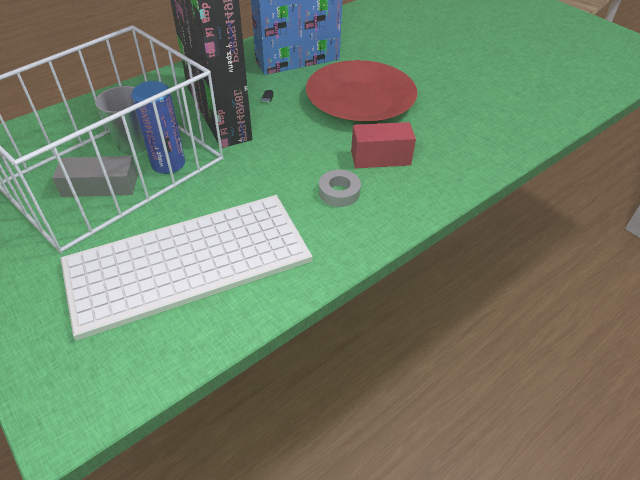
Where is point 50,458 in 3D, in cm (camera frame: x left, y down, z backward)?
(26.8, 21.8, -52.8)

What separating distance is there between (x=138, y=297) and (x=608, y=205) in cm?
157.5

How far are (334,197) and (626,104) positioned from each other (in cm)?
60.8

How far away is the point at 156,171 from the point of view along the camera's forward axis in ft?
2.680

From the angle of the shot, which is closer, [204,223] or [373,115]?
[204,223]

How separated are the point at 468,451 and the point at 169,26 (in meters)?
2.227

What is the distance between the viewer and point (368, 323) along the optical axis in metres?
1.387

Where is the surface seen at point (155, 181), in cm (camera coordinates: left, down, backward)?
(25.1, -8.9, -80.9)

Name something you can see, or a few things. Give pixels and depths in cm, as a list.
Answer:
- block (93, 177): 75.9 cm
- keyboard (179, 265): 67.6 cm

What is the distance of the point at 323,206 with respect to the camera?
77.8cm

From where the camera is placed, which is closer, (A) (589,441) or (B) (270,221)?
(B) (270,221)

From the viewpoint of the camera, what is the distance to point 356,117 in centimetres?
91.6

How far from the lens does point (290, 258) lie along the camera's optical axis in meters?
0.691

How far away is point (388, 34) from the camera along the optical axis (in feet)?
3.740

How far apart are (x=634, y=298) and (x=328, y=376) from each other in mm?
876

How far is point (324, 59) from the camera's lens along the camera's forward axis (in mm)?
1049

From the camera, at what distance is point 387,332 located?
4.493 feet

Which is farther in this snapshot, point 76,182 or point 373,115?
point 373,115
